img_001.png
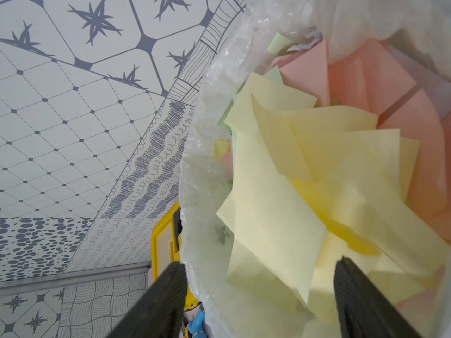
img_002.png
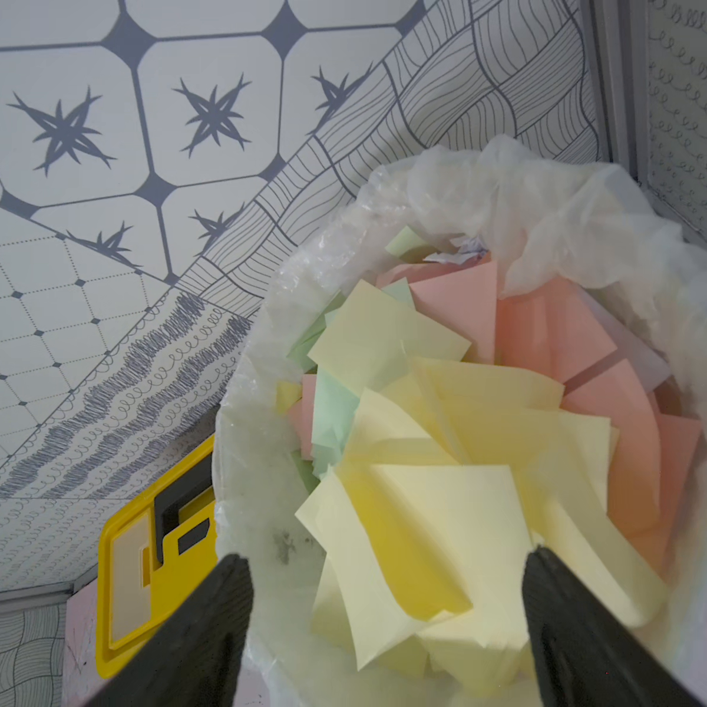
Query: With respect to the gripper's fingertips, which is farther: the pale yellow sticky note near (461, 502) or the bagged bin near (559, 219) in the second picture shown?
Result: The bagged bin
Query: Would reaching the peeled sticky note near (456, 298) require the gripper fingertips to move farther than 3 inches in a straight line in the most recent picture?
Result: Yes
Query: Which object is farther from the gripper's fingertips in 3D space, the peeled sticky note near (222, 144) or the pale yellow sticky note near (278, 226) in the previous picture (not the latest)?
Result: The peeled sticky note
